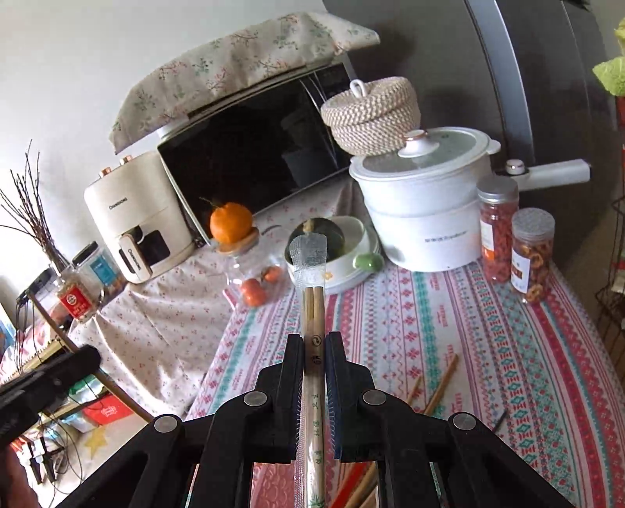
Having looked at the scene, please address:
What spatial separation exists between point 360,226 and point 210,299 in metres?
0.442

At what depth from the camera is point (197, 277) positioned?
0.689m

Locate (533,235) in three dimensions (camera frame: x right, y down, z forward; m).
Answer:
(0.251, -0.032, 0.258)

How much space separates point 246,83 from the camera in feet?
1.637

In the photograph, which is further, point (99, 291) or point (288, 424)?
point (99, 291)

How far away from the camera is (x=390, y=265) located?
0.510m

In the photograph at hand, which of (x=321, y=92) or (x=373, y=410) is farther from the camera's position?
(x=321, y=92)

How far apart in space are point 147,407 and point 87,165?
805 mm

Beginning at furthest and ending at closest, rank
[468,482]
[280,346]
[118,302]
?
[118,302] → [280,346] → [468,482]

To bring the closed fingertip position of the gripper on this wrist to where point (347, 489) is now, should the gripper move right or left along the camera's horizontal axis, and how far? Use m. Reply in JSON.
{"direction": "right", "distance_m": 0.033}

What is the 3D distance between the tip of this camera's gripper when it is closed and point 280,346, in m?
0.338

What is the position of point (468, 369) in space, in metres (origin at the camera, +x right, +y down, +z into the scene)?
(0.185, 0.128, 0.293)

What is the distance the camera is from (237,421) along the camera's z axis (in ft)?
0.221

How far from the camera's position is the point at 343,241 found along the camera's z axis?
1.632 ft

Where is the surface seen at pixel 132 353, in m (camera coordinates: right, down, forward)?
(-0.509, 0.252, 0.665)

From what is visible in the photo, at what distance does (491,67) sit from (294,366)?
0.618m

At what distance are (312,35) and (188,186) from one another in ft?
1.393

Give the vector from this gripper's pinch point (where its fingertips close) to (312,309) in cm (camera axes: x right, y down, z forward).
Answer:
(-0.2, -1.6, -0.2)

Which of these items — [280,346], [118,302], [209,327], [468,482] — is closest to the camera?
[468,482]

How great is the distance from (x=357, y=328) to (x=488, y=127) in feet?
1.661

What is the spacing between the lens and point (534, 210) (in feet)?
0.923

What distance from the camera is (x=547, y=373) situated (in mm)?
230

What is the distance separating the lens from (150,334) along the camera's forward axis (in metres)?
0.686

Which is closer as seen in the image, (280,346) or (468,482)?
(468,482)

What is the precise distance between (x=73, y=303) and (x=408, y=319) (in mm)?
822

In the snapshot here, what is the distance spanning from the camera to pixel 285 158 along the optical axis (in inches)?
24.12

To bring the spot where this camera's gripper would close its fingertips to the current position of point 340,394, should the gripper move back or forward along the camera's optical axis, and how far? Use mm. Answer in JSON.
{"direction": "back", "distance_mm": 49}
